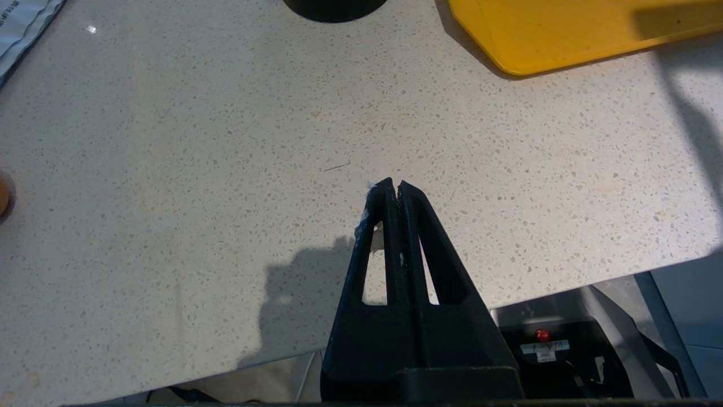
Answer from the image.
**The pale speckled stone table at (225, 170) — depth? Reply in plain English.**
Roughly 34.7 cm.

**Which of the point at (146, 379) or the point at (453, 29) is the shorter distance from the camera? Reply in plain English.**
The point at (146, 379) sits closer.

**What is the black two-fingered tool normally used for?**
Gripping and picking up objects

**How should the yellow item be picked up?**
Grip it gently by its edge

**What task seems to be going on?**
Unclear; the gripper is over a countertop, holding nothing

